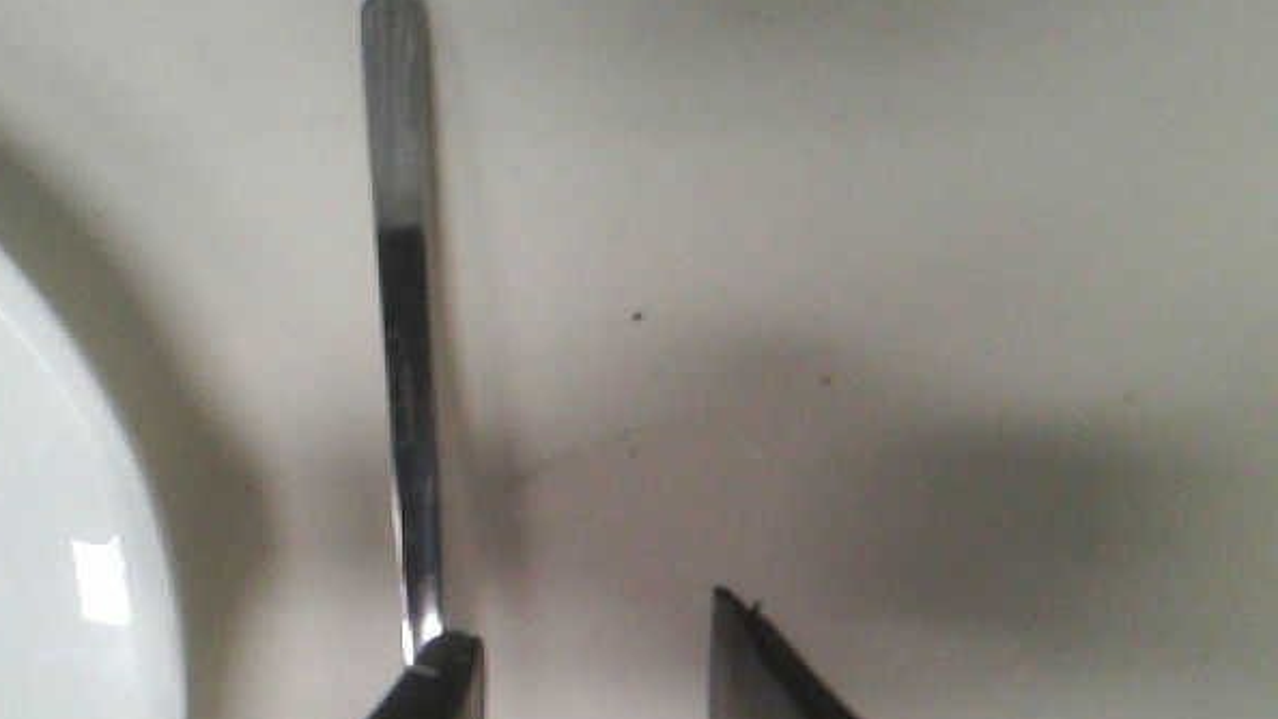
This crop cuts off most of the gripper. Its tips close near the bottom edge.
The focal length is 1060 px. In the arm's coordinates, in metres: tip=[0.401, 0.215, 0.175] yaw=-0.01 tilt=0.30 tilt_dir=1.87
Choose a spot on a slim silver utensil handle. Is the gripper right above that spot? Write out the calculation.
Slim silver utensil handle: pixel (396, 52)
Going straight down, the gripper lands at: (636, 591)
Offset right in the image ≈ -0.034 m
Offset up in the image ≈ 0.083 m
Image right, in the arm's axes = (cos(yaw), sin(yaw)) = (cos(-0.01), sin(-0.01)) = (1.000, -0.010)
Image up, in the arm's axes = (-sin(yaw), cos(yaw)) = (0.010, 1.000)
Move = offset right × image right + offset up × image up = -0.034 × (1.000, -0.010) + 0.083 × (0.010, 1.000) = (-0.033, 0.083) m
Target = tip + move = (0.401, 0.215) + (-0.033, 0.083) = (0.368, 0.298) m
Distance to move = √((-0.033)² + 0.083²) = 0.089 m
Lined up (within 0.02 m)? 0.089 ≥ 0.02, so no
